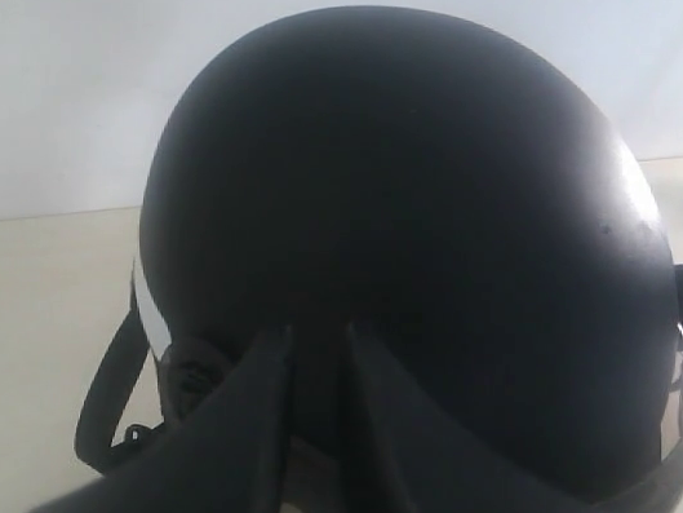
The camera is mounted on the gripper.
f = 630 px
the depth at the surface at column 67, row 376?
Around 21.5 inches.
the depth at the surface at column 248, row 9?
Around 24.1 inches.
the depth at the surface at column 49, row 38?
Around 21.3 inches.
the depth at the surface at column 400, row 295?
Around 6.7 inches.
the depth at the surface at column 163, row 486?
Around 2.5 inches.
the depth at the surface at column 353, row 288?
Around 6.7 inches.
